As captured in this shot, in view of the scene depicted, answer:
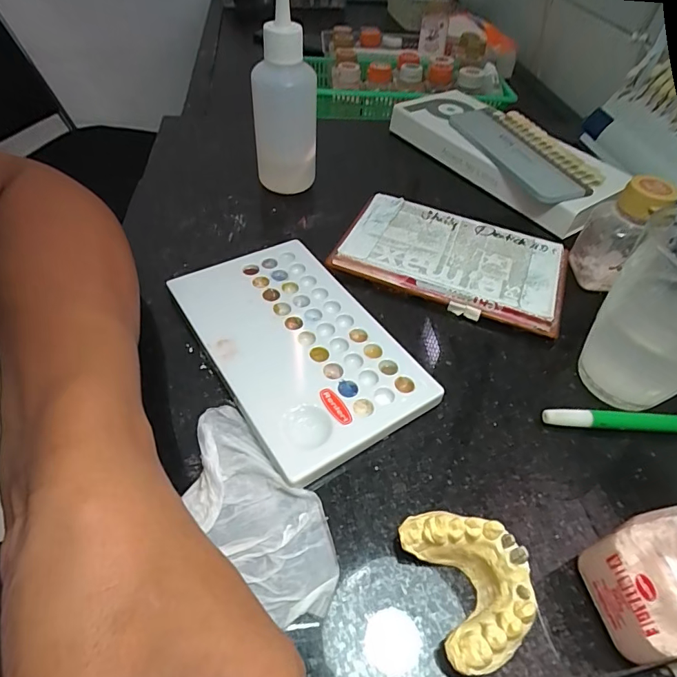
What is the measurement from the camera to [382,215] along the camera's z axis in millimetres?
333

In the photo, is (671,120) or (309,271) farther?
(671,120)

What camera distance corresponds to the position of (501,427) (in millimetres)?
236

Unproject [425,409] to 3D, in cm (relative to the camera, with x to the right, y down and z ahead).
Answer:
(4.5, 3.7, 23.2)

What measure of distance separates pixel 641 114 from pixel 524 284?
10.45 inches

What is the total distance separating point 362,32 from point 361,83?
0.11 metres

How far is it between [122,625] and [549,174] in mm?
385

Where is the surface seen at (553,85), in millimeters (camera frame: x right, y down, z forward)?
(378, -443, 788)

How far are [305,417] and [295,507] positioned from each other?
4.2 cm

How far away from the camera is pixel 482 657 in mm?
155

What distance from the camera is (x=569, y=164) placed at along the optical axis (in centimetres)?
36.5

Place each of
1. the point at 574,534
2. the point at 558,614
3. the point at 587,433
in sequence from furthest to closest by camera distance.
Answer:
1. the point at 587,433
2. the point at 574,534
3. the point at 558,614

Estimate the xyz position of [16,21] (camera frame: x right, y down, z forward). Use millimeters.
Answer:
(-663, -653, 924)

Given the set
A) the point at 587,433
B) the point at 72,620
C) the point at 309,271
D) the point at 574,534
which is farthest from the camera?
the point at 309,271

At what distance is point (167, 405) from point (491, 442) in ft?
0.55

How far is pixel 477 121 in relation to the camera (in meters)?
0.41

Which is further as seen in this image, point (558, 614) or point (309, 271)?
point (309, 271)

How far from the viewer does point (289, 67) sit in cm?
30.3

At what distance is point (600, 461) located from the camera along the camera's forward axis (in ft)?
0.74

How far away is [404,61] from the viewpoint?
57.3 centimetres

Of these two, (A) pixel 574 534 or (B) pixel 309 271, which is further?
(B) pixel 309 271

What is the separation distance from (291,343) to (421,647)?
0.15m

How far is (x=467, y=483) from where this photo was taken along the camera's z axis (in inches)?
8.41
